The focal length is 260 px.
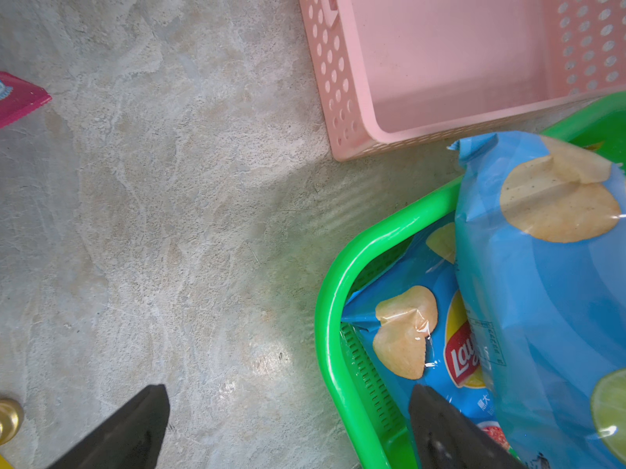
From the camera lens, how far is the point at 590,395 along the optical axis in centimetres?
13.7

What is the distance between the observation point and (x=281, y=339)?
242 mm

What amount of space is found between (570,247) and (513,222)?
0.028m

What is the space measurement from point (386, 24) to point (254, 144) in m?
0.178

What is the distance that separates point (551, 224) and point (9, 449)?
1.272 ft

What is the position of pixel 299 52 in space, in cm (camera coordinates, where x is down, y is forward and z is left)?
(-15.9, 25.0, 1.4)

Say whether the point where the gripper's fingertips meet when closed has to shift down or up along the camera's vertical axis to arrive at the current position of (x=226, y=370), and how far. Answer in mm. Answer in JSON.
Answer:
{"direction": "down", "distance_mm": 61}

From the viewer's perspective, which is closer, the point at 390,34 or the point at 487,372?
the point at 487,372

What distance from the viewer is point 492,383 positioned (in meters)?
0.168

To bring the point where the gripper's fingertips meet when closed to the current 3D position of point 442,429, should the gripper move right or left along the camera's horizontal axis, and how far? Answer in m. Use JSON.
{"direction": "right", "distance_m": 0.044}

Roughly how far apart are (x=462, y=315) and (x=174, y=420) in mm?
241

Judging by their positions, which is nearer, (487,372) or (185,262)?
(487,372)

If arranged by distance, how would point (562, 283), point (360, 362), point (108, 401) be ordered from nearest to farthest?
point (562, 283) → point (108, 401) → point (360, 362)

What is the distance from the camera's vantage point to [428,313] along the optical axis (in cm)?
18.3

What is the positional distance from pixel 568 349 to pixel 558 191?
0.252 feet

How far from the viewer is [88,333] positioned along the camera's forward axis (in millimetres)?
192

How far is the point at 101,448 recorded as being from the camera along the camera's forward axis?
0.190 ft

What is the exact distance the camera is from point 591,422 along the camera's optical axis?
5.33 inches

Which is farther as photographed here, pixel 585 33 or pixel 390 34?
pixel 585 33

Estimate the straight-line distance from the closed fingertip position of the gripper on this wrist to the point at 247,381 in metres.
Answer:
0.164

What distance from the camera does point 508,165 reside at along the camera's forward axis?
158 millimetres

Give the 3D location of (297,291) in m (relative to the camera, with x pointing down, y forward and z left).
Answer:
(0.051, 0.247, 0.016)

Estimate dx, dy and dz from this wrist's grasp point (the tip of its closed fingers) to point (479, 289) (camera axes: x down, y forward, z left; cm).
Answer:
(-2.3, 6.7, -10.4)

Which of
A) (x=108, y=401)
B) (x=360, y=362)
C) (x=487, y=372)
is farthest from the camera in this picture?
(x=360, y=362)

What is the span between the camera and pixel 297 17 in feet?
0.821

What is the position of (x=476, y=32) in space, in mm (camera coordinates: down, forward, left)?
(-209, 315, -179)

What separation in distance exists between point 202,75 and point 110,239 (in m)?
0.151
